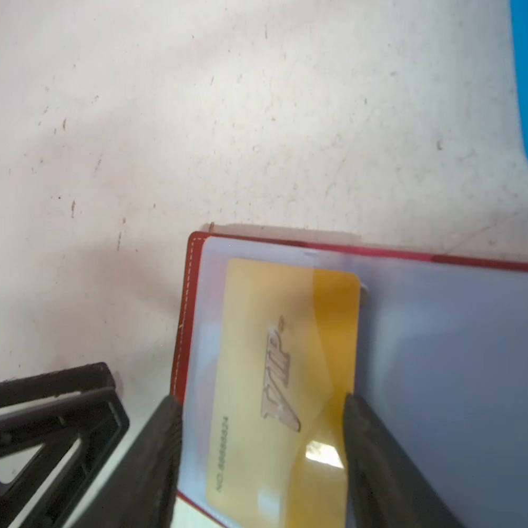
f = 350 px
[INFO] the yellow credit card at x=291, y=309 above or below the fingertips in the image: above
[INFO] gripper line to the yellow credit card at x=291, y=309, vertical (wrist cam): 0.4 cm up
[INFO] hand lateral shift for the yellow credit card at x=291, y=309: 1.3 cm to the right
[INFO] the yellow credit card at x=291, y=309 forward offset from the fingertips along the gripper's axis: 3.4 cm
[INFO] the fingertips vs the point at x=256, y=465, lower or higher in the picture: higher
